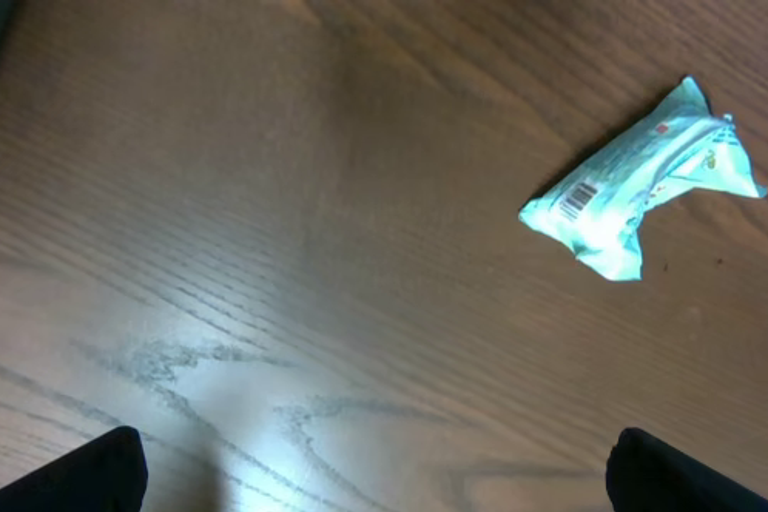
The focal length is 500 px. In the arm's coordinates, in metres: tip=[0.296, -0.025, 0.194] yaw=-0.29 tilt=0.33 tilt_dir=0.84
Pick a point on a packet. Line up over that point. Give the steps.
Packet: pixel (674, 154)
Spot straight below the gripper: (323, 280)
Offset right in the image ~ 0.183 m
Offset up in the image ~ 0.073 m
Image right, in the arm's axes = (cos(yaw), sin(yaw)) = (cos(-0.29), sin(-0.29)) = (0.958, -0.286)
Image up, in the arm's axes = (-sin(yaw), cos(yaw)) = (0.286, 0.958)
Move = offset right * image right + offset up * image up = 0.183 * (0.958, -0.286) + 0.073 * (0.286, 0.958) = (0.196, 0.018) m
Goal = tip + move = (0.296, -0.025) + (0.196, 0.018) = (0.492, -0.007) m
Distance to move = sqrt(0.196**2 + 0.018**2) = 0.197 m
Lined up before the move (within 0.02 m)? 0.197 >= 0.02, so no
